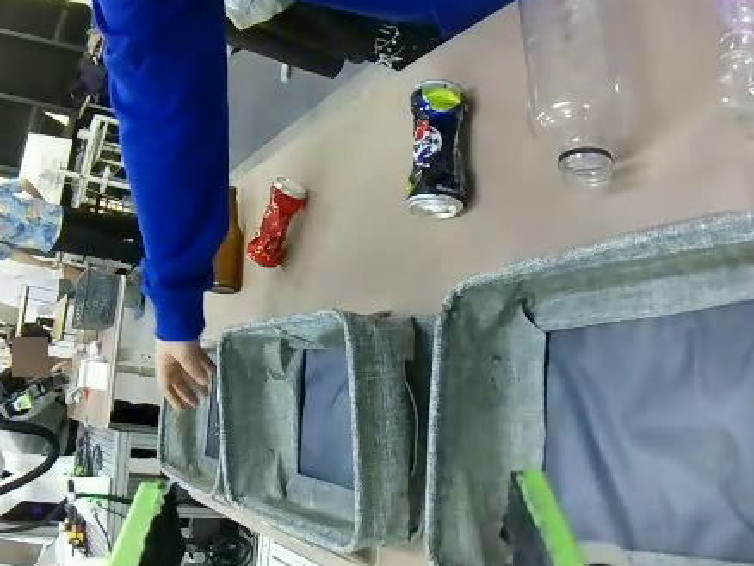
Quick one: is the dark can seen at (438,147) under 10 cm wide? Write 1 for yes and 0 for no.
1
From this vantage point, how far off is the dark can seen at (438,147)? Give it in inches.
22.2 in
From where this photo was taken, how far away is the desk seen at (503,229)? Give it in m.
0.533 m
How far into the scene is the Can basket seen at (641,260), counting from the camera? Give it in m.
0.352 m
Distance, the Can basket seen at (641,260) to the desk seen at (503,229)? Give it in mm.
190 mm
